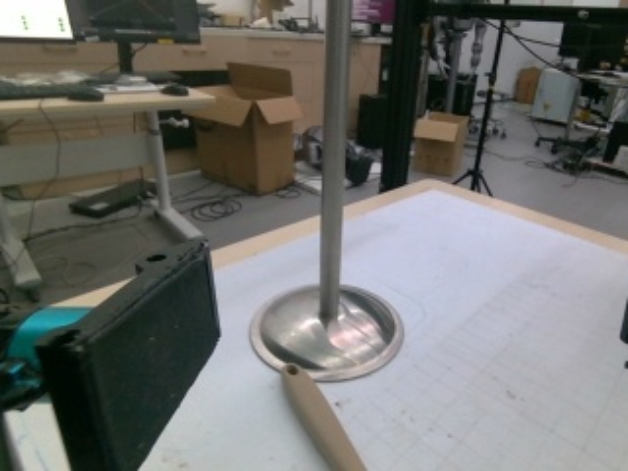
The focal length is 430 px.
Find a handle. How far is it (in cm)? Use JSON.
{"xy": [320, 422], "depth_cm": 30.8}
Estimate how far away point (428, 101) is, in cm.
397.5
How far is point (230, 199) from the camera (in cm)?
232.6
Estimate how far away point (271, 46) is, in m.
2.685
